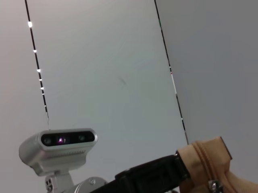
Please report the distance between the lens and pixel (157, 38). Give it in m.
Answer:
approximately 0.813 meters
Given 0.5 meters, is pixel (19, 82) nearer the camera than that? Answer yes or no.
Answer:
no
the depth at pixel (19, 120), in m?
Answer:
approximately 0.697 meters
What's the camera's distance to pixel (54, 44), in m?
Answer:
approximately 0.734 meters
What is the distance between the camera and pixel (89, 9), in m?
Answer:
approximately 0.765 meters
